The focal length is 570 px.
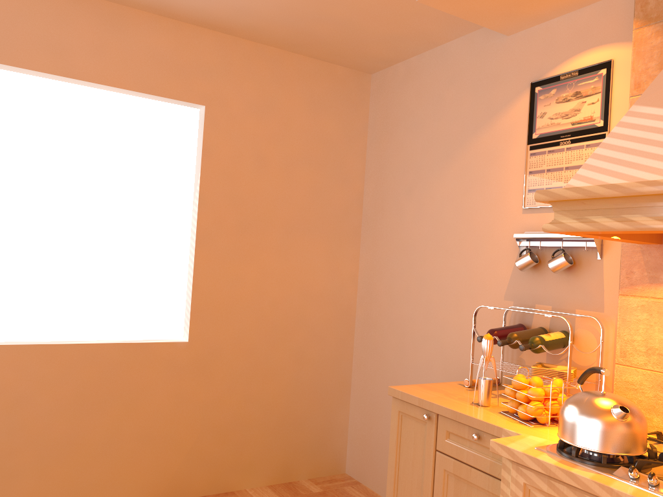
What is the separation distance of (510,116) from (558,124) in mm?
297

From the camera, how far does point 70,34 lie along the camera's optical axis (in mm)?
2931

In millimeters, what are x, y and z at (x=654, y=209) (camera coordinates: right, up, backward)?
(866, 105, -1537)

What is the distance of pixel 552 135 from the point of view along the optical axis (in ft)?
8.59

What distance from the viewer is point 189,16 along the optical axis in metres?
3.15

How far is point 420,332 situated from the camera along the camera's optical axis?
3303 mm

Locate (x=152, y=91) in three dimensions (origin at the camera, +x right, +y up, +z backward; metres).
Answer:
(-0.98, 0.86, -3.15)

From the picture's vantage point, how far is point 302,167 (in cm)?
364

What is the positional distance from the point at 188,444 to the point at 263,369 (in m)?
0.60

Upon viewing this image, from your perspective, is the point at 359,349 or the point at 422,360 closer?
the point at 422,360

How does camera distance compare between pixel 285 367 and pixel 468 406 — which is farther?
pixel 285 367

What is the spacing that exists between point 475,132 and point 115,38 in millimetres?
1972

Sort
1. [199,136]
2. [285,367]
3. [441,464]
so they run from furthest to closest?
[285,367] → [199,136] → [441,464]

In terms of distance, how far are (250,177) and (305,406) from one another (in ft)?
4.90

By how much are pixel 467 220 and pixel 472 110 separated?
0.59 metres

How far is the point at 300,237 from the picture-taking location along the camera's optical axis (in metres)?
3.64

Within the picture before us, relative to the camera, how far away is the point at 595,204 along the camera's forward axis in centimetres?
168

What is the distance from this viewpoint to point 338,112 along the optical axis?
378cm

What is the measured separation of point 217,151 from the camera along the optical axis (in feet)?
11.0

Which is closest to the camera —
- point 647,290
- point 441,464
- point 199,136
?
point 647,290

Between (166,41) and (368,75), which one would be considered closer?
(166,41)

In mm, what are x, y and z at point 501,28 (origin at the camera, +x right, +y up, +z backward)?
(829, 1076, -2801)

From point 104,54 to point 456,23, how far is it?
185 cm
